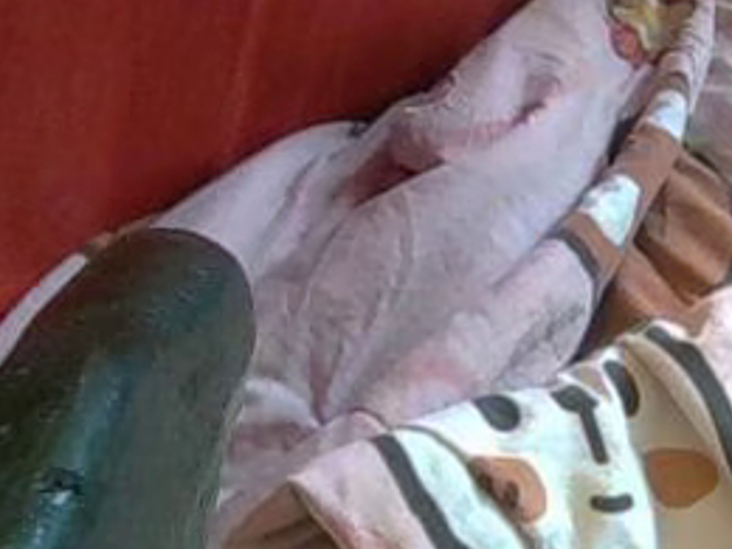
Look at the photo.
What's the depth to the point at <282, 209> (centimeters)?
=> About 52.8 cm from the camera.
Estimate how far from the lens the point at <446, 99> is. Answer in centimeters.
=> It's about 55.0 cm away.
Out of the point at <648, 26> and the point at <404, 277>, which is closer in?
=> The point at <404, 277> is nearer the lens.
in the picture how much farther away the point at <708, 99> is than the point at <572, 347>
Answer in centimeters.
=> The point at <708, 99> is 16.2 cm farther back.
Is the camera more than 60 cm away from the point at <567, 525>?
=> No.
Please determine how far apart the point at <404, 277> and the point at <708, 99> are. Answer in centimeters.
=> I get 27.1 cm.
